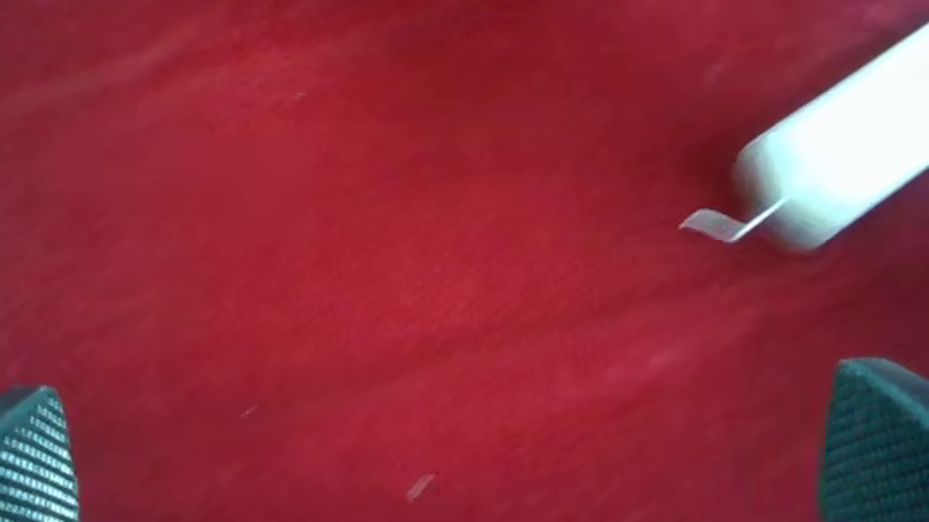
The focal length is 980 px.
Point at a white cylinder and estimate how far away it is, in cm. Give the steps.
Location: (849, 149)
Endpoints: (798, 110), (867, 213)
Size in the image = sqrt((867 - 798)^2 + (213 - 110)^2) = 124 px
Physical size: about 4.9 cm
Depth = focal length * physical size / size in the image = 980 * 4.9 / 124 = 38.7 cm
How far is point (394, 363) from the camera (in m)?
0.366
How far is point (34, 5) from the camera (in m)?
0.417
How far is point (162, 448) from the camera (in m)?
0.342
